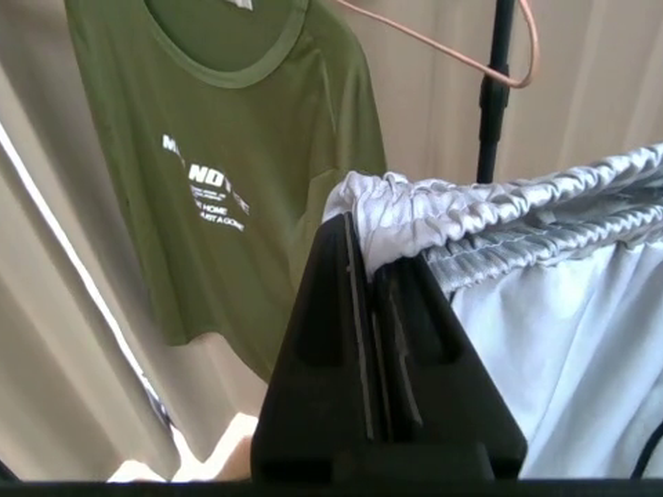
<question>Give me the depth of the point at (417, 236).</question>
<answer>It's about 0.113 m away.</answer>
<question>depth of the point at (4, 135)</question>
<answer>Around 0.525 m.</answer>
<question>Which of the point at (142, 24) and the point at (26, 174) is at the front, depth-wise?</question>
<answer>The point at (142, 24) is closest.</answer>
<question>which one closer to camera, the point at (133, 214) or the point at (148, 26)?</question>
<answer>Closer: the point at (148, 26)</answer>
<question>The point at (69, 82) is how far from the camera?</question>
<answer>Close to 0.545 m.</answer>
